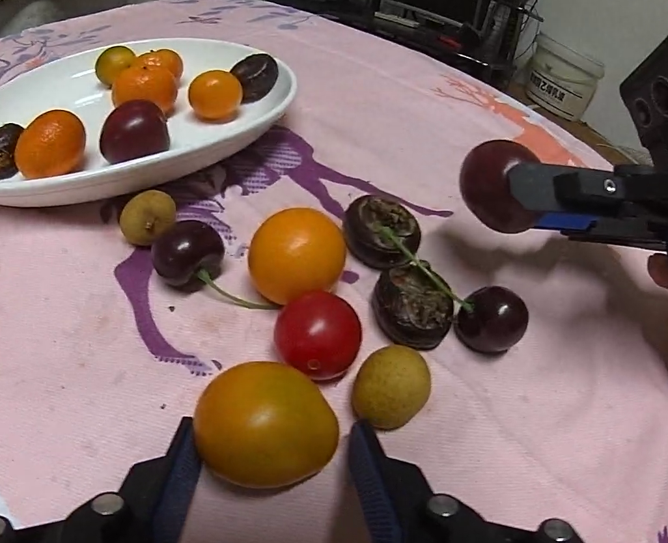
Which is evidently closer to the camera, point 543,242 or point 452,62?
point 543,242

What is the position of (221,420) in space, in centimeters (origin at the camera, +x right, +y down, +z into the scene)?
(-2.8, 3.7, 9.2)

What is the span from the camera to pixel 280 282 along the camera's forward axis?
0.141 metres

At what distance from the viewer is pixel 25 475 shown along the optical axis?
0.088 meters

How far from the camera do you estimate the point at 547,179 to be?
135 mm

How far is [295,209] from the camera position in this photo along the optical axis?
0.153m

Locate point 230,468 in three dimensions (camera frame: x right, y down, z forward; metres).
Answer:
(-0.026, 0.050, 0.091)

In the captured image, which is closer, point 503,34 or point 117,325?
point 117,325

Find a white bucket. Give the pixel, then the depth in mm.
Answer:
(564, 75), 1056 mm

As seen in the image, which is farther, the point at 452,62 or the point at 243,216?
the point at 452,62

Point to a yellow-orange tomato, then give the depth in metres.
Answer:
[265,424], 0.092 metres

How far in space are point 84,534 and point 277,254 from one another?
10.6 centimetres

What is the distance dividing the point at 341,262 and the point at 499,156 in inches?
3.14

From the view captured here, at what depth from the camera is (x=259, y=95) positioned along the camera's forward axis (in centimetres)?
26.7

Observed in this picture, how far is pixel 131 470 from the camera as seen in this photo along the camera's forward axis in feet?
0.258

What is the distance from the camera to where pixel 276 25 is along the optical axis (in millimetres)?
471

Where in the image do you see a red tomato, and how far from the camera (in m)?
(318,334), 0.123 m

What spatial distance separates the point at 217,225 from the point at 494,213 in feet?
0.413

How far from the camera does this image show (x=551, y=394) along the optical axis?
0.150m

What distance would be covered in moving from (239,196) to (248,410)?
13.9cm

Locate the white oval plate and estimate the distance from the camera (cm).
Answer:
(53,199), 15.2 cm
